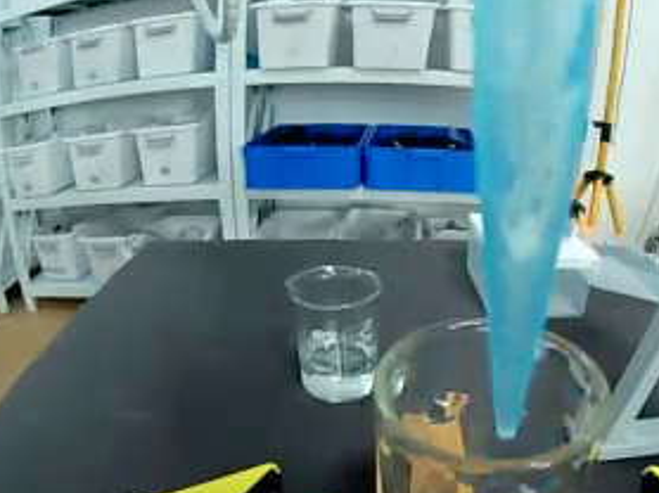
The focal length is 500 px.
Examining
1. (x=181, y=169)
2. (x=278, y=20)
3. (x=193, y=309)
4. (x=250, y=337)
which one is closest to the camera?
(x=250, y=337)

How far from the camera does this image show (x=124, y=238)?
192.7cm

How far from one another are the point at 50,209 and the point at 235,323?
89.98 inches

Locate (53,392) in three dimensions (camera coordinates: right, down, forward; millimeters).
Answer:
(-246, 112, 372)

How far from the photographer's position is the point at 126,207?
2.218m

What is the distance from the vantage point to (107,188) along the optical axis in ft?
6.308

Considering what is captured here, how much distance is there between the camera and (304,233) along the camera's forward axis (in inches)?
80.09

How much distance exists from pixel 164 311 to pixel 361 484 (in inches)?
11.76

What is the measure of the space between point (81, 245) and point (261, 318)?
1.917 m

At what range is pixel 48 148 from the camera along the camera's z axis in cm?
185.8

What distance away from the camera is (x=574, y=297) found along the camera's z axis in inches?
17.19

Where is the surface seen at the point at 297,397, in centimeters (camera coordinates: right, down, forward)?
(-2.7, 11.0, 36.4)

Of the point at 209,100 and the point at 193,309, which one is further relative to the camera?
the point at 209,100

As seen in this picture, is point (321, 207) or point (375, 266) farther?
point (321, 207)

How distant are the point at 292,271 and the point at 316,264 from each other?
0.032 m

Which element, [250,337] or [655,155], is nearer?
[250,337]

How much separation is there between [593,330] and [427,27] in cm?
132.5

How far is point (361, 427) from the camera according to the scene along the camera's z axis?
12.84 inches

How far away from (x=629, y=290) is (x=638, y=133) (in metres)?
2.080

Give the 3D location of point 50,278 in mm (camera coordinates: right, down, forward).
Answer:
(-1379, 111, 2168)

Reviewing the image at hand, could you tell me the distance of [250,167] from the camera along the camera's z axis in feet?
5.742

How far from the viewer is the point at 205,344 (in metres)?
0.436

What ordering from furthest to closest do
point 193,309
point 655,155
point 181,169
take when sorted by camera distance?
1. point 655,155
2. point 181,169
3. point 193,309
